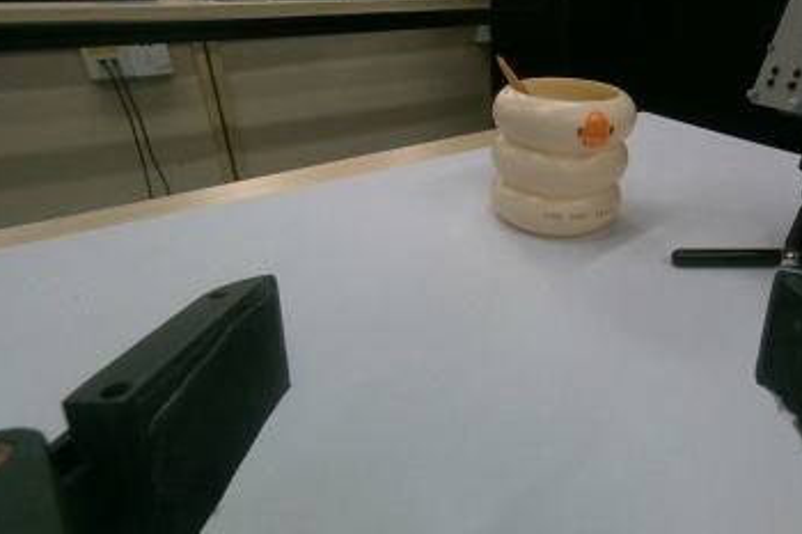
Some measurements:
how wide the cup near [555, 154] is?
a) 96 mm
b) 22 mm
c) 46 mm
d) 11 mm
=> a
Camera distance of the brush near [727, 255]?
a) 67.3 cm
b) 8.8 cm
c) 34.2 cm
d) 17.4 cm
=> c
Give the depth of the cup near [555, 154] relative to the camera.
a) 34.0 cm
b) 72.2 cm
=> a
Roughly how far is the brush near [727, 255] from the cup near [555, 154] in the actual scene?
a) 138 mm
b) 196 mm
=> a
